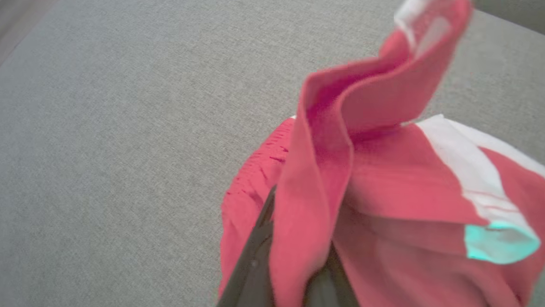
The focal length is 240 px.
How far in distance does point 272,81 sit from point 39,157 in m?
0.25

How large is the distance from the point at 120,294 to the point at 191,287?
0.06 m

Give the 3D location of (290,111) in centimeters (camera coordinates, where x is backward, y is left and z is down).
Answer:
(-18.1, -1.4, -3.1)

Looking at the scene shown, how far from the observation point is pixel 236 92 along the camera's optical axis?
0.657 feet

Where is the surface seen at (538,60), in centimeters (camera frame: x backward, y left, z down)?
(-15.7, -19.4, -6.9)

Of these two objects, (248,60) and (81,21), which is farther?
(81,21)

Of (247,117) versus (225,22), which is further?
(225,22)

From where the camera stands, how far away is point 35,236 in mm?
217

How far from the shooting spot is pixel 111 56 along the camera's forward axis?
26.3 centimetres

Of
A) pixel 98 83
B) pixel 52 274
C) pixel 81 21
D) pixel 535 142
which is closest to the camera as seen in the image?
pixel 535 142

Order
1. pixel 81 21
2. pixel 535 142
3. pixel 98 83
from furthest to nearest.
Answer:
pixel 81 21 > pixel 98 83 > pixel 535 142

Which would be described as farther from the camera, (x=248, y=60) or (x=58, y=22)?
(x=58, y=22)

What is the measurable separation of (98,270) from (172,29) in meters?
0.23

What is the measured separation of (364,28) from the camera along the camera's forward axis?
0.20m

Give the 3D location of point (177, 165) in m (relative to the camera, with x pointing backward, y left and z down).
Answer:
(-0.190, 0.074, 0.009)

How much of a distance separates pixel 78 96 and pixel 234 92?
0.18 meters

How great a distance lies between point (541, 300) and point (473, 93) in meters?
0.13

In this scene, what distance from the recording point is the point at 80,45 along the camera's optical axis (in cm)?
29.2

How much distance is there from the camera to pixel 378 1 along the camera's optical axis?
0.21m

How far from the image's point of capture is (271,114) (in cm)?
18.4

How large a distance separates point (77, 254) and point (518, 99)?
13.81 inches

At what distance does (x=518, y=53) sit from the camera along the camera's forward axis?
16.2 cm

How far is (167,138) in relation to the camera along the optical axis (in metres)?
0.20
